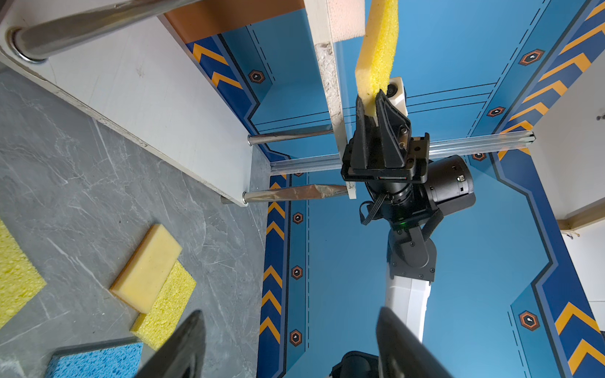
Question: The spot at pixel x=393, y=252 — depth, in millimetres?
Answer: 364 millimetres

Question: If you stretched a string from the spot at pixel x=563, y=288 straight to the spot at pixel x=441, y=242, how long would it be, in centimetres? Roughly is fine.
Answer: 31 centimetres

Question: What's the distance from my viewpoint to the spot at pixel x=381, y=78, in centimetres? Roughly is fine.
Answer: 28 centimetres

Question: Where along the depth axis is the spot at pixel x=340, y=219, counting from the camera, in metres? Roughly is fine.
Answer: 0.96 metres

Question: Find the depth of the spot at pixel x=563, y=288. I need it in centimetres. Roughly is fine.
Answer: 73 centimetres

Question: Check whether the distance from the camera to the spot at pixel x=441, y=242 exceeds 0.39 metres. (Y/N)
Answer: Y

